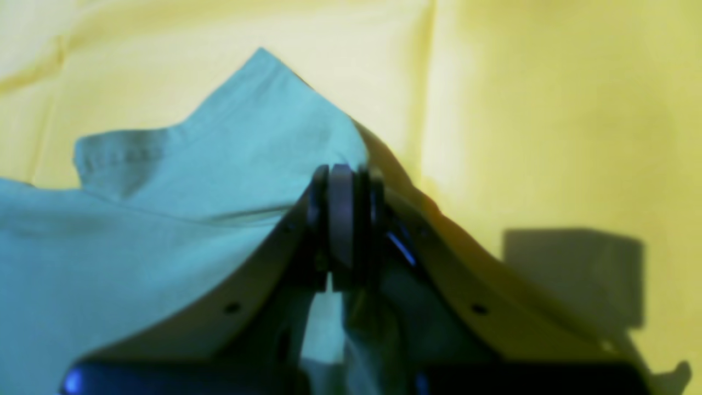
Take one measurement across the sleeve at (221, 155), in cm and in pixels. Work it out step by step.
True size ≈ 12.4 cm
Endpoints: (126, 204), (329, 102)
Size in pixels = √((329 − 126)² + (204 − 102)²) = 227 px
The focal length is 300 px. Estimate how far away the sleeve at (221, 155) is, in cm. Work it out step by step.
Depth = focal length × true size ÷ size in pixels = 300 × 12.4 ÷ 227 = 16.4 cm
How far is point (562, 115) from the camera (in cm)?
13.1
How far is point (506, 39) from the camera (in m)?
0.14
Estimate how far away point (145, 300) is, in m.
0.15
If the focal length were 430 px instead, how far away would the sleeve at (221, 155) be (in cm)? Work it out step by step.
Depth = focal length × true size ÷ size in pixels = 430 × 12.4 ÷ 227 = 23.5 cm
